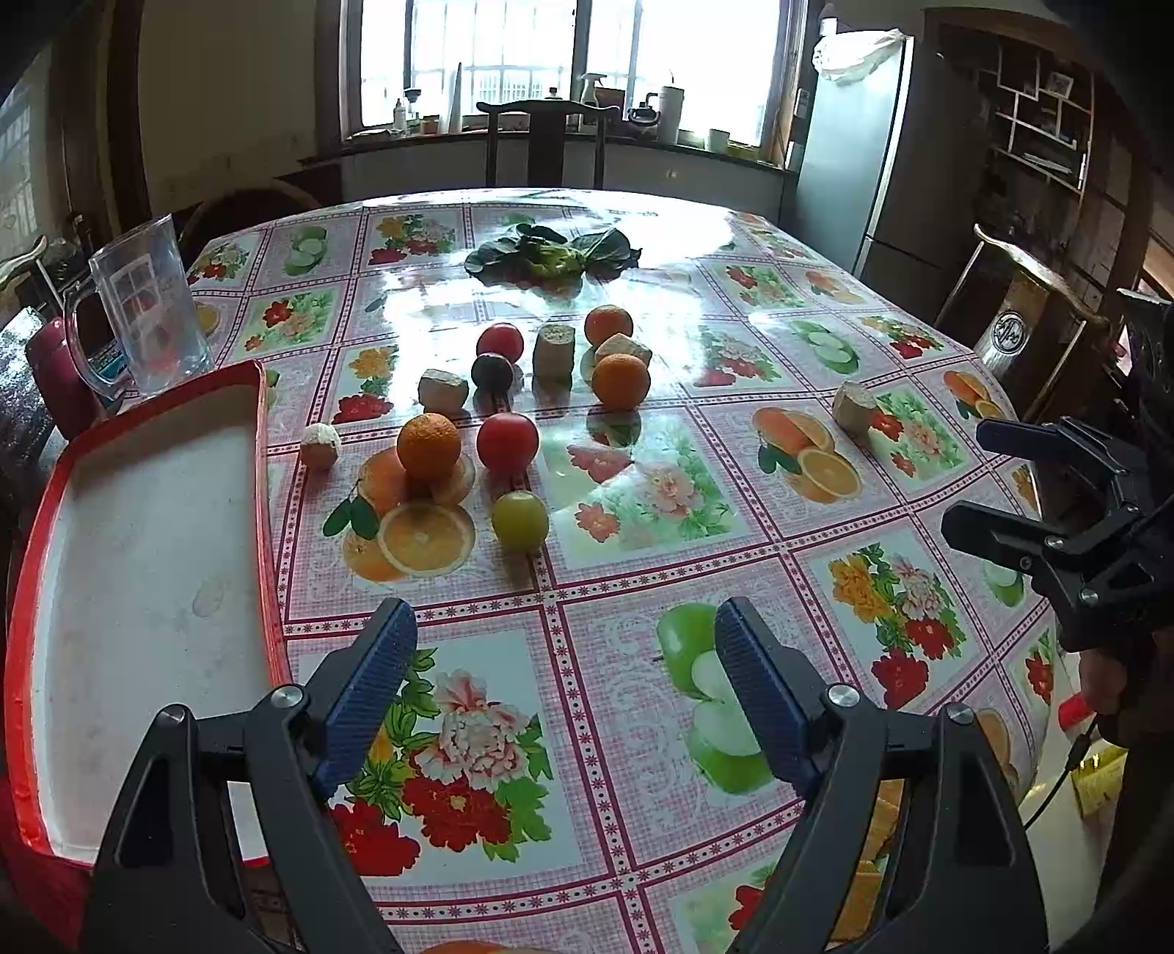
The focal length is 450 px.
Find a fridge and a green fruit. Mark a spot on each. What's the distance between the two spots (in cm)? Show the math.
Fridge: pixel (858, 155), depth ≈ 99.7 cm
Green fruit: pixel (519, 519), depth ≈ 19.5 cm
Gap across the image ≈ 153.6 cm
Depth gap = 99.7 - 19.5 = 80.2 cm
Straight-line distance = √(gap across the image² + depth gap²) = √(153.6² + 80.2²) = 173.3 cm
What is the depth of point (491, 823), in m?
0.124
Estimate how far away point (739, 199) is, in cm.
146.5
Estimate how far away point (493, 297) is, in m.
0.380
